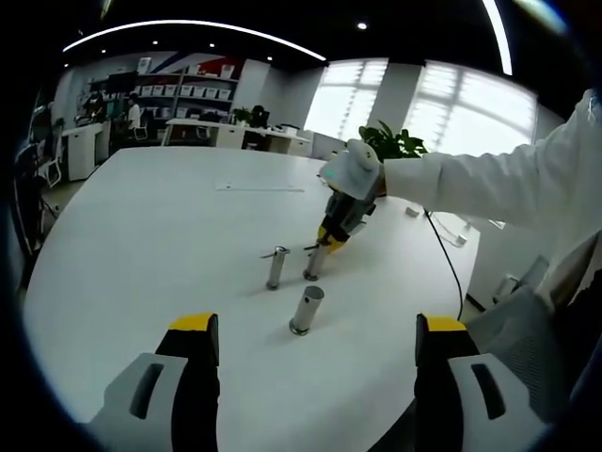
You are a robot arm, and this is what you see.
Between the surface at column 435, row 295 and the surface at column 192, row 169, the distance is 773 mm.
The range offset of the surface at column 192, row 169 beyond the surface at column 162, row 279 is 354 mm.
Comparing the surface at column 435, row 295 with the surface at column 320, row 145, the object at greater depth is the surface at column 320, row 145.
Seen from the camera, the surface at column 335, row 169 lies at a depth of 247 mm.
